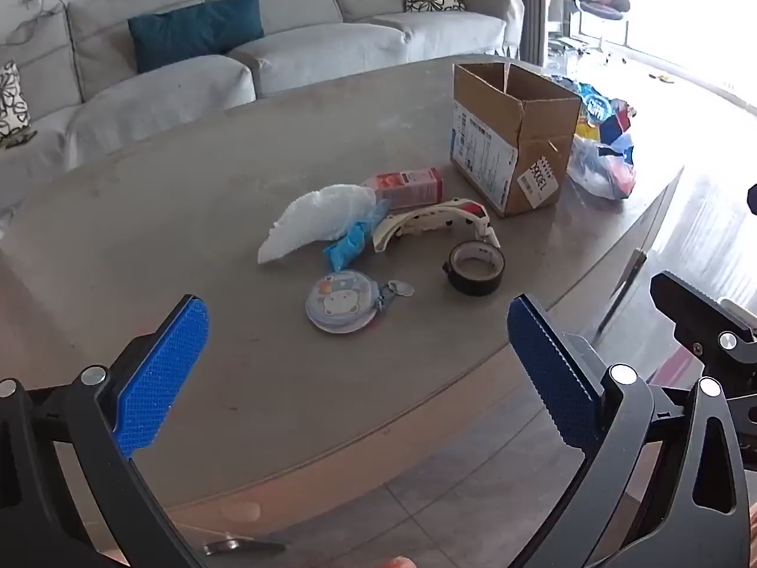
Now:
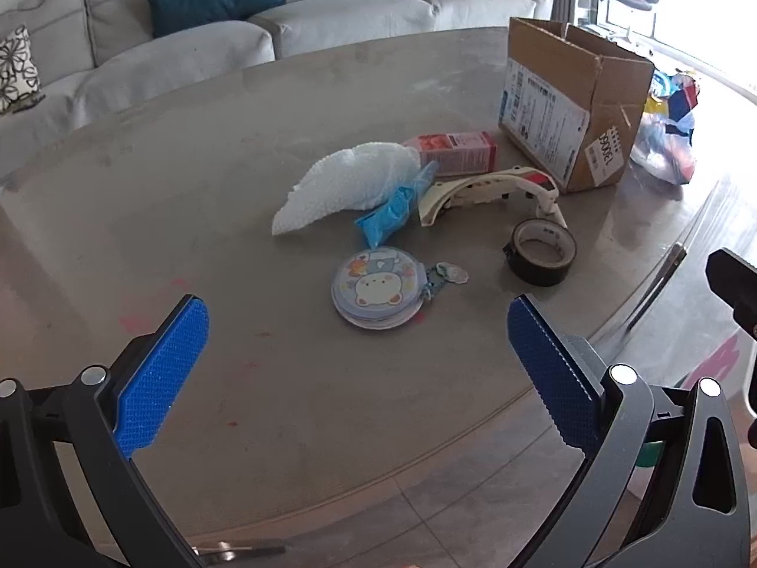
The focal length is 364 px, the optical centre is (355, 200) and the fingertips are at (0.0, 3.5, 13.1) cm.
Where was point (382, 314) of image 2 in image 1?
[344, 321]
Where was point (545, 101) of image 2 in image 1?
[483, 139]
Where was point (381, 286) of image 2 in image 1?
[343, 300]
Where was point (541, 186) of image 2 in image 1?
[474, 214]
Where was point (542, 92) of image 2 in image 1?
[480, 132]
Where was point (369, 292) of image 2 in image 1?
[334, 305]
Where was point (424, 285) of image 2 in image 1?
[376, 298]
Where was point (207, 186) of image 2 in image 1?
[196, 215]
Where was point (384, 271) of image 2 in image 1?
[345, 289]
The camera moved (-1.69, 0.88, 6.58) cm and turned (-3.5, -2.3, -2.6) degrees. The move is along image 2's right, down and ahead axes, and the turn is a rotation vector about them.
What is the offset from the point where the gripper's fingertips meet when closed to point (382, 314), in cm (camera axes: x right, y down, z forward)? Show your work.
In image 1: (344, 321)
Lens distortion: too large to triangulate
Estimated depth ≈ 20.1 cm
Right of the camera ≈ 1.6 cm
Down from the camera ≈ 6.5 cm
Offset = (right, down, depth) - fingertips = (1.6, 6.5, 20.1) - (0.0, 3.5, 13.1) = (1.6, 3.0, 7.0) cm
Is that point where the fingertips would close? no
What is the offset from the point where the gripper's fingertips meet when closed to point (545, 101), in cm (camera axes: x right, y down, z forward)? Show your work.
In image 1: (483, 139)
Lens distortion: too large to triangulate
Estimated depth ≈ 28.2 cm
Right of the camera ≈ 16.7 cm
Down from the camera ≈ -8.8 cm
Offset = (right, down, depth) - fingertips = (16.7, -8.8, 28.2) - (0.0, 3.5, 13.1) = (16.7, -12.3, 15.1) cm
Is that point where the fingertips would close? no
